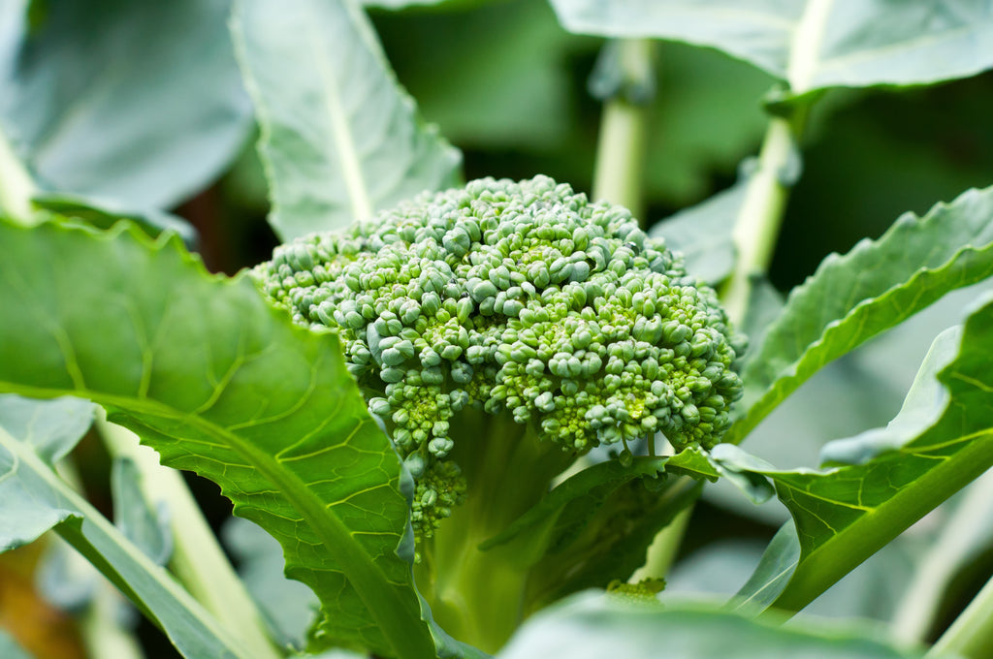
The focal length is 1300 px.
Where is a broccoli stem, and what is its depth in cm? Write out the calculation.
Pixel: (486, 513)
Opposite edges: (464, 641), (509, 418)
Apparent size = sqrt((509 - 464)^2 + (641 - 418)^2) = 227 px
True size: about 5.7 cm
Distance from the camera = focal length * true size / apparent size = 1300 * 5.7 / 227 = 32.6 cm
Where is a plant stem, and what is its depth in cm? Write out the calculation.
Pixel: (762, 209)
Opposite edges: (731, 321), (798, 109)
Apparent size = sqrt((798 - 731)^2 + (321 - 109)^2) = 222 px
True size: about 7.0 cm
Distance from the camera = focal length * true size / apparent size = 1300 * 7.0 / 222 = 41.0 cm
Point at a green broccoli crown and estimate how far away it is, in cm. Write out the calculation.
Pixel: (518, 320)
Opposite edges: (255, 272), (732, 360)
Apparent size = sqrt((732 - 255)^2 + (360 - 272)^2) = 485 px
True size: about 11.1 cm
Distance from the camera = focal length * true size / apparent size = 1300 * 11.1 / 485 = 29.8 cm
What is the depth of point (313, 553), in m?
0.303
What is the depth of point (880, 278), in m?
0.337
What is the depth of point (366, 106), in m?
0.400
